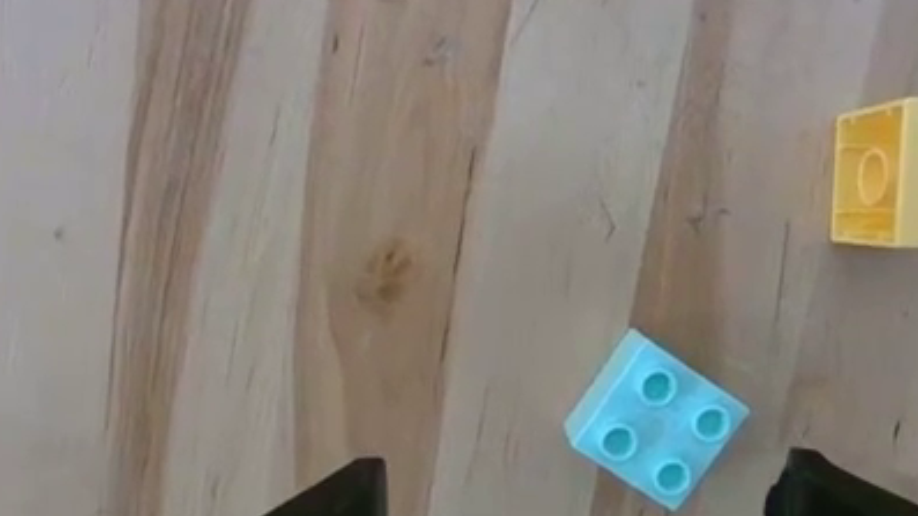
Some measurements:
Input: Would a line sliding down from the top of the photo reach the yellow block @ <909, 200> before the small blue block @ <653, 424>?
(a) yes
(b) no
Output: a
Input: After a horizontal mirror of the image, is the yellow block @ <909, 200> found to the left or right of the small blue block @ <653, 424>?
(a) left
(b) right
Output: a
Input: If I drag the small blue block @ <653, 424> straight away from the yellow block @ <909, 200>, which way does it move in the image, left or right?
(a) right
(b) left
Output: b
